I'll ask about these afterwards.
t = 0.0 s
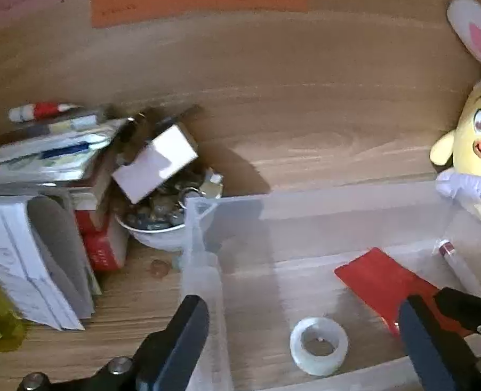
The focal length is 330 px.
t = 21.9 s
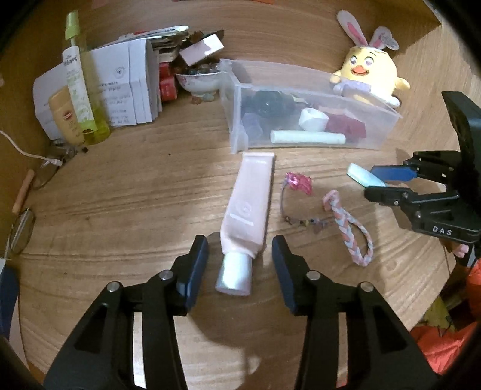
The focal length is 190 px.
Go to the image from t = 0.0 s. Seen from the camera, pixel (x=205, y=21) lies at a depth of 28.2 cm.
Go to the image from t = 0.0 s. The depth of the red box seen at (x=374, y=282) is 26.0 cm.
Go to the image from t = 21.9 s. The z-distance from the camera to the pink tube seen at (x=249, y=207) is 14.0 cm.
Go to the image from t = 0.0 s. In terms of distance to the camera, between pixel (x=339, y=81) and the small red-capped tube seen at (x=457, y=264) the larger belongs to pixel (x=339, y=81).
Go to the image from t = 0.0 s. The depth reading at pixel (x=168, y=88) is 31.4 cm.
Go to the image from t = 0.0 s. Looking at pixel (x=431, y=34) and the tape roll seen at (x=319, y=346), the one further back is pixel (x=431, y=34).
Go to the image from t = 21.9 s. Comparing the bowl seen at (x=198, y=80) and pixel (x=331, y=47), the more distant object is pixel (x=331, y=47).
